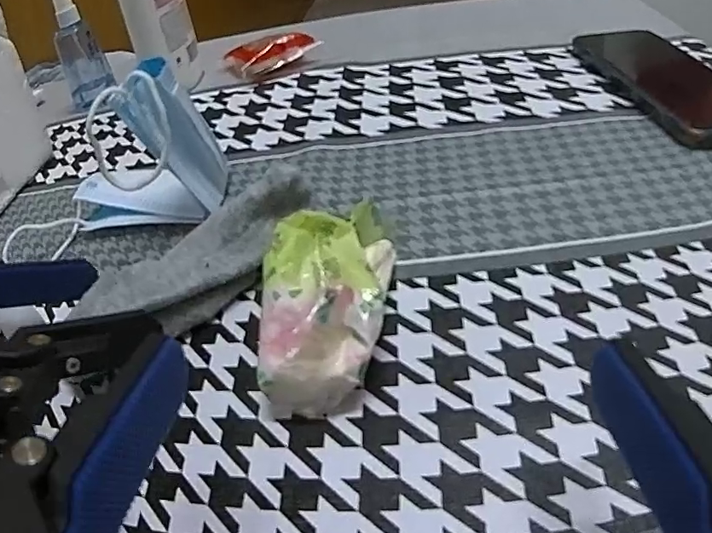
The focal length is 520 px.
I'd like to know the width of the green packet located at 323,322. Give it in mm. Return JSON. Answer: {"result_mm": 41}
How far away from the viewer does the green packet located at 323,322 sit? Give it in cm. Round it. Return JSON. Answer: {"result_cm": 16}
